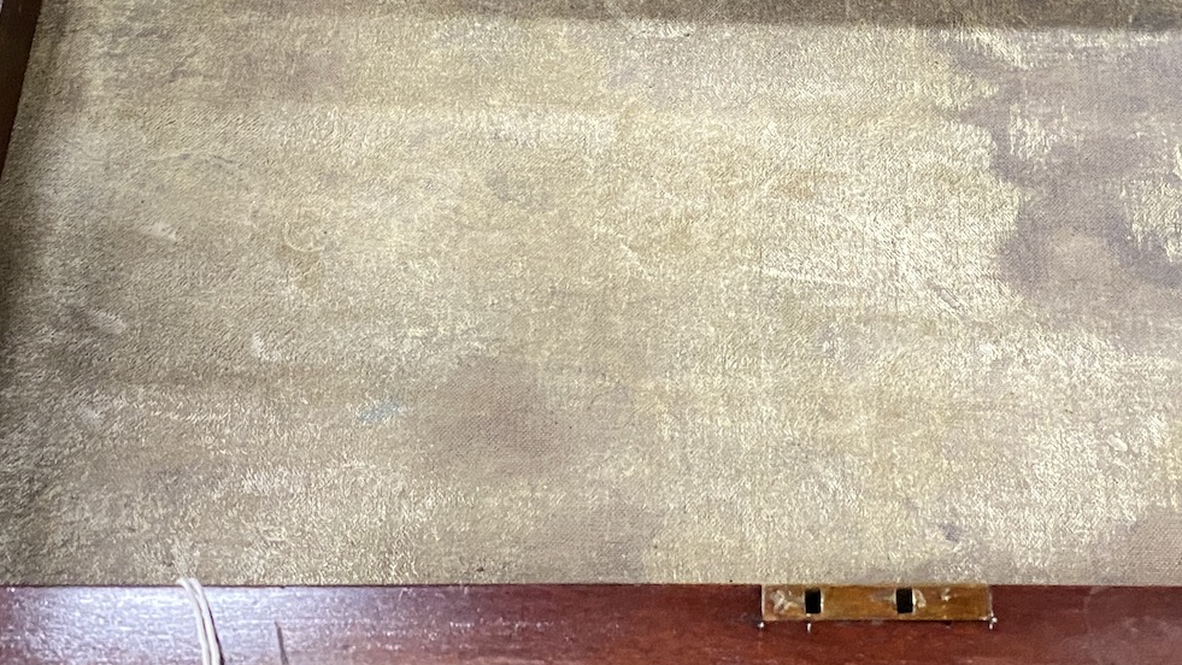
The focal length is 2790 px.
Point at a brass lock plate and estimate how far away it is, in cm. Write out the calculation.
Position in the image: (872, 604)
Opposite edges: (757, 604), (988, 604)
Size in the image = 988 - 757 = 231 px
True size ~ 4.7 cm
Depth = focal length * true size / size in the image = 2790 * 4.7 / 231 = 56.8 cm
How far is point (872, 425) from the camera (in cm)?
73.1
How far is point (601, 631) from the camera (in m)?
0.57
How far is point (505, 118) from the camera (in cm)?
78.6
